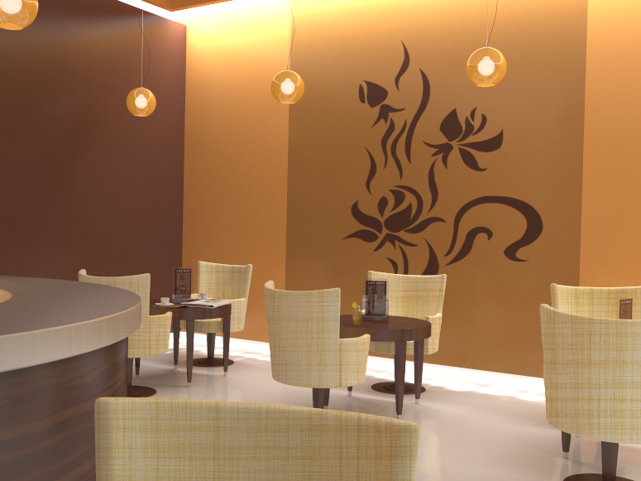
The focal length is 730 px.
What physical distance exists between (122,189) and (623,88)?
5.08 metres

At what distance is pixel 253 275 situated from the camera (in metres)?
8.31

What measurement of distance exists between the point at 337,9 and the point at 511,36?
192 centimetres

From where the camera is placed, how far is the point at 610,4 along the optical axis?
6317mm

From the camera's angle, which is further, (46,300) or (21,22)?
(21,22)

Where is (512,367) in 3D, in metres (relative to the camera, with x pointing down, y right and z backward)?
(1.17, 1.76, -6.77)

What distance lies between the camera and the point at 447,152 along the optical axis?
7.09m

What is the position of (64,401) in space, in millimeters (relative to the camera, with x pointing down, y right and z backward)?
(501, -799, -2271)

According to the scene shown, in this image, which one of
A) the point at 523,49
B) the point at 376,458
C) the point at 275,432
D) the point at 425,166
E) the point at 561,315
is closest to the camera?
the point at 376,458

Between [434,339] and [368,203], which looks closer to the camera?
[434,339]

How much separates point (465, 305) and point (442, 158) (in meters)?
1.43

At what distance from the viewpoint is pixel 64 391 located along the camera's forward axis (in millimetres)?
2269

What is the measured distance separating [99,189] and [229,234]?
5.16ft

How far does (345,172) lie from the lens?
7.68 metres

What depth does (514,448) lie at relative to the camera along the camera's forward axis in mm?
4808

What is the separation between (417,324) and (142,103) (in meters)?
3.63

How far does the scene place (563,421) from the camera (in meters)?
3.94

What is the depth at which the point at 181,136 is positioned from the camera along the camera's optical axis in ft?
28.9

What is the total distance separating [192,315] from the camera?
629cm

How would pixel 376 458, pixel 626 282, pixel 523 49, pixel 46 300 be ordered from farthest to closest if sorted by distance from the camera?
pixel 523 49 > pixel 626 282 > pixel 46 300 > pixel 376 458

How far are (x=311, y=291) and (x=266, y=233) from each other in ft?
11.5

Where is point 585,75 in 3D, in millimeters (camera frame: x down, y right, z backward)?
(-1427, 2301, -6426)

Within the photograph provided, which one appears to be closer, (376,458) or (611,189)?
(376,458)
